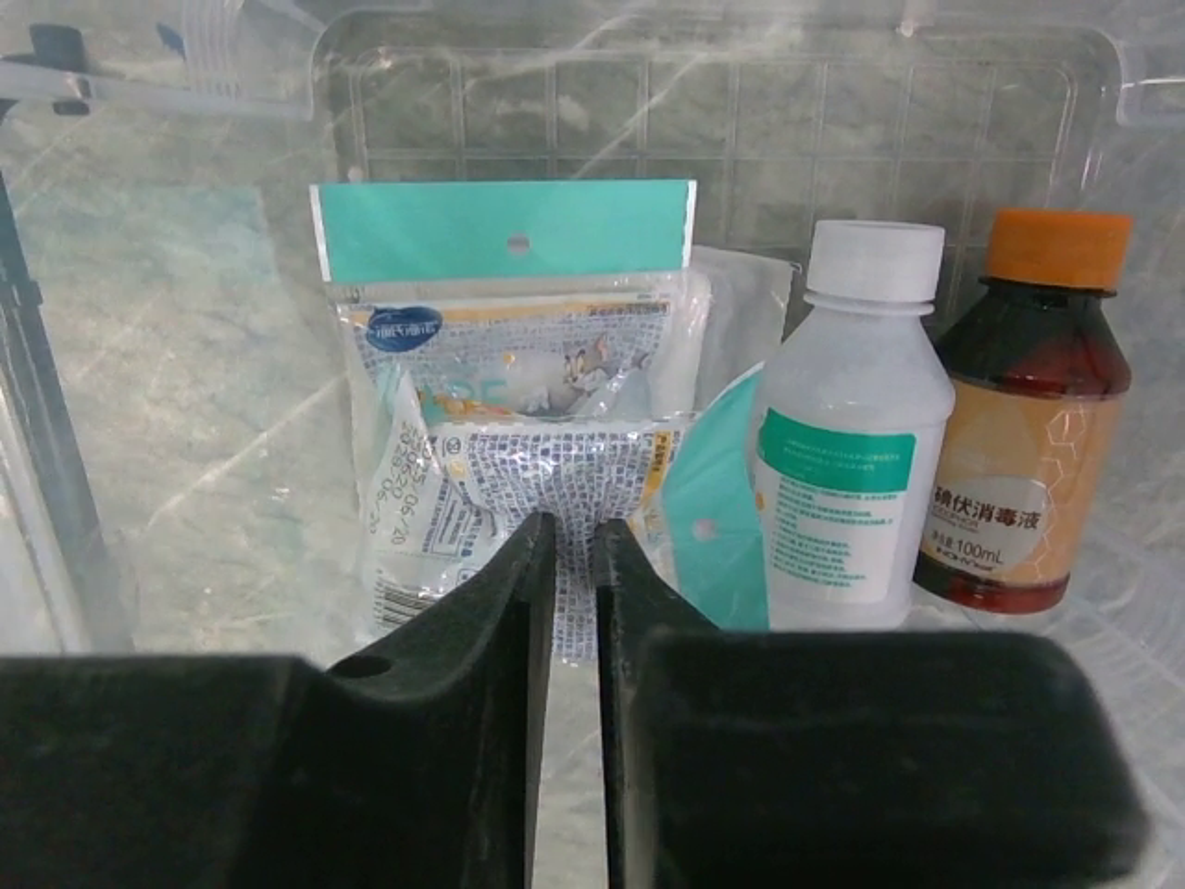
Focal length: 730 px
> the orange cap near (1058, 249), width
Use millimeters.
To grasp the orange cap near (1058, 249), the gripper must open about 16 millimeters.
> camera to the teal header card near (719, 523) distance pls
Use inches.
The distance from the camera to the teal header card near (719, 523) is 6.1 inches.
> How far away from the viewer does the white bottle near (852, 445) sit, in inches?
From where the picture was taken, the white bottle near (852, 445) is about 6.5 inches away.
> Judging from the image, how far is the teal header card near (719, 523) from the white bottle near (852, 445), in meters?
Taking depth into account, the teal header card near (719, 523) and the white bottle near (852, 445) are 0.037 meters apart.
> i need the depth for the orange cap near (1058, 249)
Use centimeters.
The distance from the camera to the orange cap near (1058, 249) is 16.4 centimeters.
